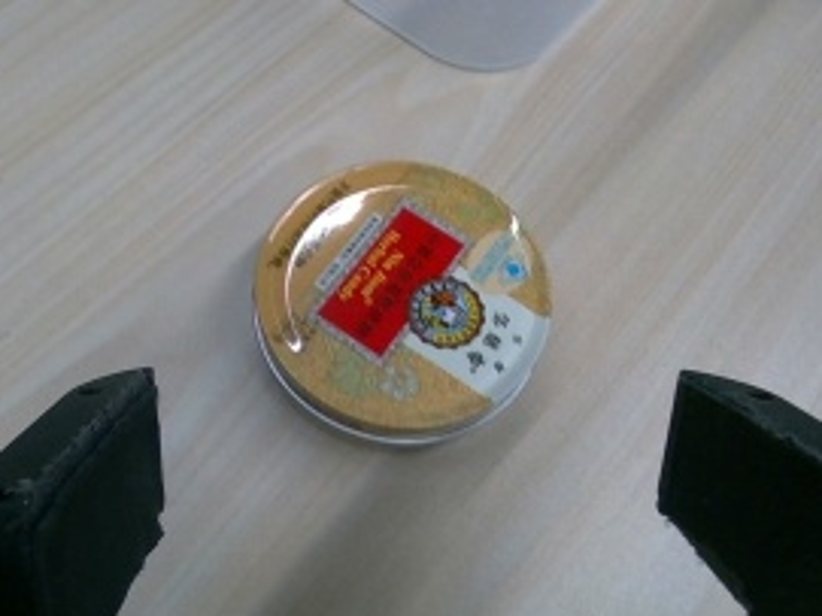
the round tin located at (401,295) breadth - 7cm
